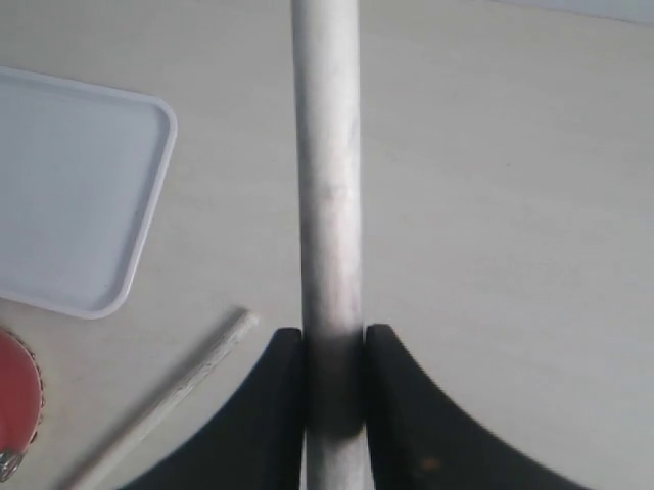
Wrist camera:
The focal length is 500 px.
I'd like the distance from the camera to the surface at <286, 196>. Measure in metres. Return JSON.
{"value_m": 0.427}
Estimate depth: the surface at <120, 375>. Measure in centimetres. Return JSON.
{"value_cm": 40.8}
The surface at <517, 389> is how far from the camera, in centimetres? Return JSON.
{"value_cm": 37.9}
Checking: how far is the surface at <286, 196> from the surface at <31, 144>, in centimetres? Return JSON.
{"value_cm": 23.6}
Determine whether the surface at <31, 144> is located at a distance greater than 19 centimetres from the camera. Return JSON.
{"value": true}
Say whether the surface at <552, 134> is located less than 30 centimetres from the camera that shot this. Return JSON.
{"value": false}
